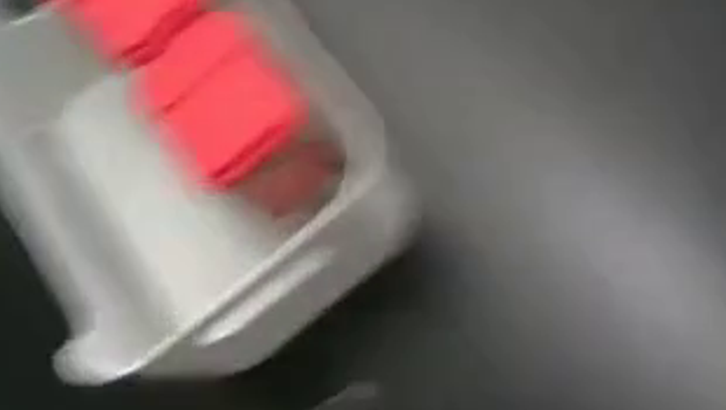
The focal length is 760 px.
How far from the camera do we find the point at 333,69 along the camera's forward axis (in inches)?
15.81

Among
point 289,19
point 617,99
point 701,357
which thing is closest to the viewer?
point 701,357

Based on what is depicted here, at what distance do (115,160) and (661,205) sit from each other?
271mm

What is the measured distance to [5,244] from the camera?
433 millimetres

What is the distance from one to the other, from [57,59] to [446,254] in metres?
0.215

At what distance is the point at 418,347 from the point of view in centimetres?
33.6

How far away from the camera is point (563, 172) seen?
13.38 inches

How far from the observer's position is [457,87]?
0.373 meters

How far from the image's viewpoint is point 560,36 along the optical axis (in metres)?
0.364

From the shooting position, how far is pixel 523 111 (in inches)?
14.07

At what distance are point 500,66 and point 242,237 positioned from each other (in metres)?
0.148

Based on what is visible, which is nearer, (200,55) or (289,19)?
(200,55)

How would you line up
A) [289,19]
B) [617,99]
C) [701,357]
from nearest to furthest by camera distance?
[701,357]
[617,99]
[289,19]

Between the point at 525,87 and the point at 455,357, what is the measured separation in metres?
0.132

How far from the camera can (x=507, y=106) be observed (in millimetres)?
361

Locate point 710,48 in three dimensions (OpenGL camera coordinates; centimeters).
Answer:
(15.9, 7.3, -33.5)

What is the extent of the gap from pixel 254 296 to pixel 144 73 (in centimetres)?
9.9

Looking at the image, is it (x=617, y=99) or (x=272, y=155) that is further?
(x=617, y=99)

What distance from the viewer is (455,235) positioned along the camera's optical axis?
0.348m

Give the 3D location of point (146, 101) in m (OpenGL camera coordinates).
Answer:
(-0.081, 0.038, -0.318)

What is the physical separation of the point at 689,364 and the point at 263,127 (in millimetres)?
192

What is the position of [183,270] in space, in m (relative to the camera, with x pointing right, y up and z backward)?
(-0.084, -0.033, -0.386)
